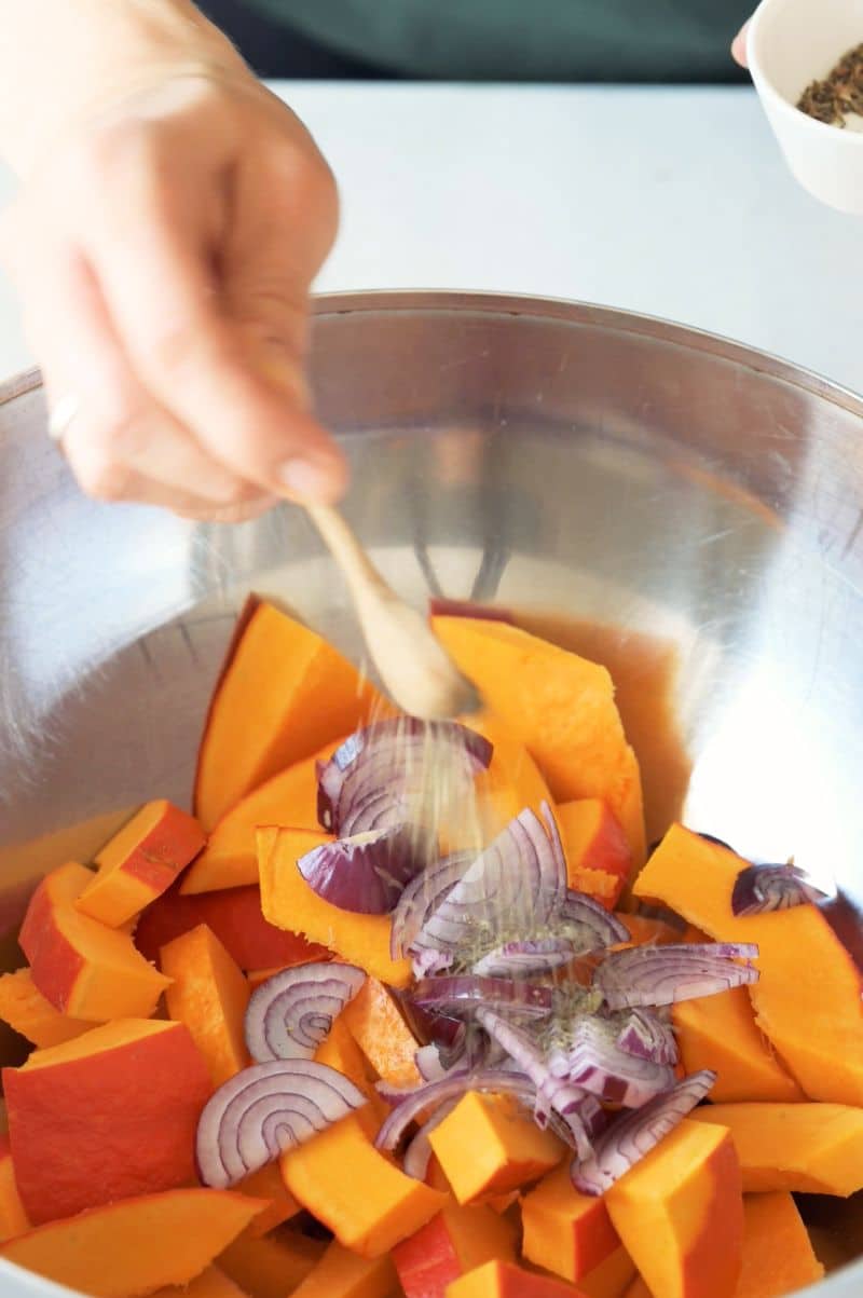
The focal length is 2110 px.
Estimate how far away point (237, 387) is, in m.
0.388
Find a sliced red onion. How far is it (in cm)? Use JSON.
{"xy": [394, 772], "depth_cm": 51.8}
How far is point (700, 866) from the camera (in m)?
0.520
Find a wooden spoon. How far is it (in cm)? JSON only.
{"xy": [396, 632], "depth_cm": 47.3}
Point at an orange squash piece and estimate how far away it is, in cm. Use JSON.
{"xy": [555, 715], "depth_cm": 54.3}
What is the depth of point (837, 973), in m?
0.507
